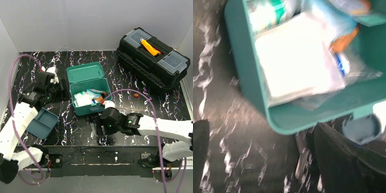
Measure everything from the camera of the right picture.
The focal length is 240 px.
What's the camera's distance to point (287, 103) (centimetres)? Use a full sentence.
Measured from the camera, point (287, 103) is 30.3 centimetres away.
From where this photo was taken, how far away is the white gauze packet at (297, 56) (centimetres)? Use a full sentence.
The white gauze packet at (297, 56) is at a depth of 28.9 centimetres.
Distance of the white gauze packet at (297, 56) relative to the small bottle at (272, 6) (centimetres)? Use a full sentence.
The straight-line distance between the small bottle at (272, 6) and the white gauze packet at (297, 56) is 6.7 centimetres.
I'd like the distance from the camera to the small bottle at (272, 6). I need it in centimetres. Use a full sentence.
Measured from the camera, the small bottle at (272, 6) is 28.6 centimetres away.
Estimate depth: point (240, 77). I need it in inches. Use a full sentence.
The z-distance from the camera to point (240, 77) is 12.1 inches.
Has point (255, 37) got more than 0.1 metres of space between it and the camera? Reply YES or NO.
YES
